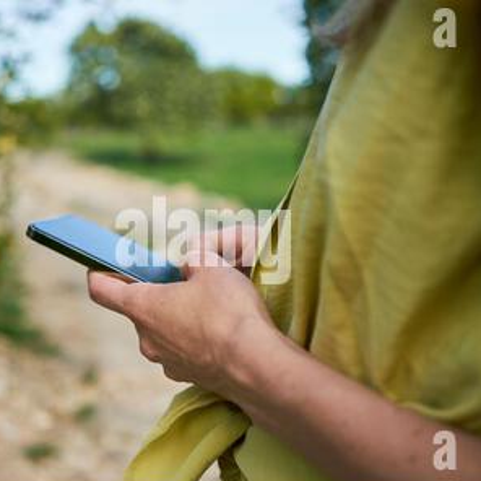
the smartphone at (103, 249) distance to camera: 33.7 in
